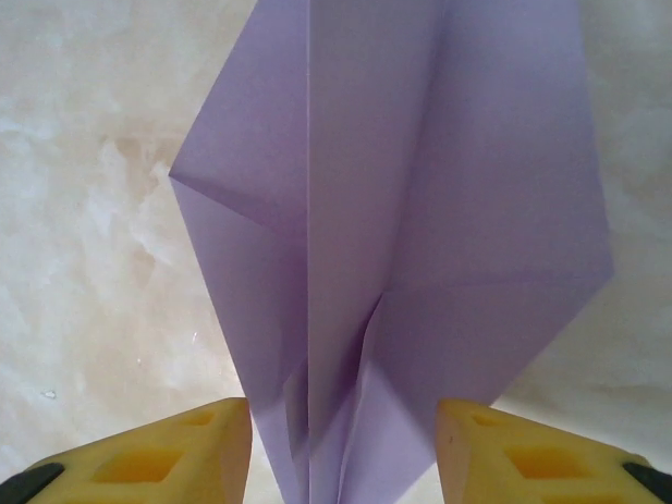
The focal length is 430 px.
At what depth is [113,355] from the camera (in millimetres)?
153

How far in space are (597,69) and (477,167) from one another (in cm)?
3.4

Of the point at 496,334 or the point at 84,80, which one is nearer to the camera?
the point at 496,334

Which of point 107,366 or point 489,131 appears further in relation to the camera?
point 107,366

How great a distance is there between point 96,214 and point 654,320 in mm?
169

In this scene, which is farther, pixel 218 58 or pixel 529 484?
pixel 218 58

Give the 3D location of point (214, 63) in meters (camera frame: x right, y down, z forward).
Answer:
(-0.036, -0.056, 0.129)

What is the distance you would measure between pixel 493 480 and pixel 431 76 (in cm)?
8.9

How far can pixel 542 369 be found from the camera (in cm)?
10.9

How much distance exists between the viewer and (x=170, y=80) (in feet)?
0.439

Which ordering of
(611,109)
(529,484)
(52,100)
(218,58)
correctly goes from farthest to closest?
1. (52,100)
2. (218,58)
3. (611,109)
4. (529,484)

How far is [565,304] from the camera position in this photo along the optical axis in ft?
0.344

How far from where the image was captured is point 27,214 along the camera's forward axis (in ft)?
0.521

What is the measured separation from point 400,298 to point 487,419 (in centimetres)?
4.2

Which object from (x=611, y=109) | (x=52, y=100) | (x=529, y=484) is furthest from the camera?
(x=52, y=100)

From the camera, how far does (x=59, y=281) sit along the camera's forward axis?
0.158 m

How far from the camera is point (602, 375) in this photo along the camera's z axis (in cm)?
10.4

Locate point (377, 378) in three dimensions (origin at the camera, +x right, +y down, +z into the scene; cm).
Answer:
(1.1, 3.5, 11.7)

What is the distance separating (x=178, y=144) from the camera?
13.5 cm

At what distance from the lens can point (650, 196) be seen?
3.83 inches

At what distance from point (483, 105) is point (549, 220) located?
3.3cm

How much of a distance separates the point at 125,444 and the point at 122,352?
9.1 centimetres

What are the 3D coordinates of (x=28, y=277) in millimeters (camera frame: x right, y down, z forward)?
(-117, 10, 162)
